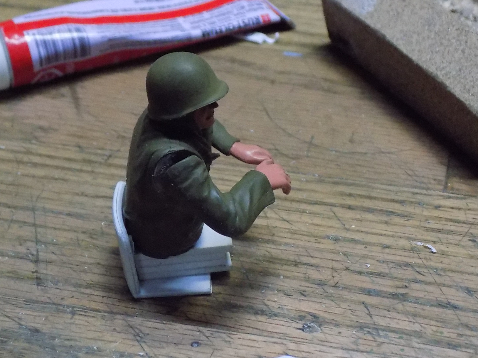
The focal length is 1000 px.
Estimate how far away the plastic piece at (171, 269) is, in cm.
23.8
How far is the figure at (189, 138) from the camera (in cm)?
22.6
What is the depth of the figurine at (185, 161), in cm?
22.6
